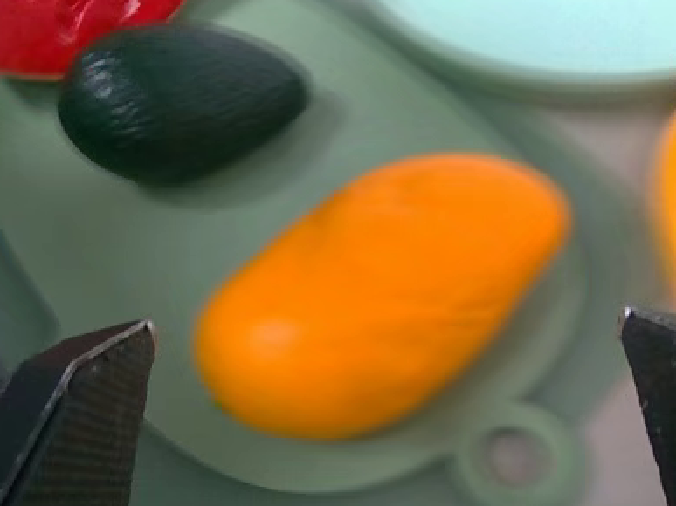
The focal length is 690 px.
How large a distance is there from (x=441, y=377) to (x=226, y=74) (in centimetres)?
13.8

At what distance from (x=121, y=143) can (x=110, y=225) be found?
1.41 inches

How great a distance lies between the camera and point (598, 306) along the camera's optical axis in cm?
22.0

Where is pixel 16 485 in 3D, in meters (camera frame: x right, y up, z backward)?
(-0.028, -0.020, -0.058)

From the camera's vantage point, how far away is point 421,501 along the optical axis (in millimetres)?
188

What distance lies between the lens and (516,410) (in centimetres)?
20.0

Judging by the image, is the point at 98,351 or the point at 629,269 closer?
the point at 98,351

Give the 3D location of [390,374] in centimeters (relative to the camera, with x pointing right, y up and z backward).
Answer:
(1.3, -3.0, -17.1)

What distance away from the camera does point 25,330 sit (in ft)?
0.763

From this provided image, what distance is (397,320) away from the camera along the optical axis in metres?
0.171

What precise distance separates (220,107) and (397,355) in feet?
0.399

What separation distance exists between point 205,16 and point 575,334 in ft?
0.723

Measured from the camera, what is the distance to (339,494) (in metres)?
0.191

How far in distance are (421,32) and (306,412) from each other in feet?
0.609

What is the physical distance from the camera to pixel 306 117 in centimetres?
28.2

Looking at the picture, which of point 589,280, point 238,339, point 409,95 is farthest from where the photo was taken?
point 409,95

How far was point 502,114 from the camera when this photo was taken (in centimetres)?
27.4

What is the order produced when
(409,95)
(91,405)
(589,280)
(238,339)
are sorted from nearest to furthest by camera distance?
(91,405) < (238,339) < (589,280) < (409,95)

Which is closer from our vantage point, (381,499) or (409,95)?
(381,499)

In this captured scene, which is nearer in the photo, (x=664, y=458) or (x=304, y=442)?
(x=664, y=458)

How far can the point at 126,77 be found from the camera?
23.5 cm

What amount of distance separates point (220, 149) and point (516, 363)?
126 mm

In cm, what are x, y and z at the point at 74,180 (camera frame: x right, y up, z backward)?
(-10.4, 2.8, -27.1)
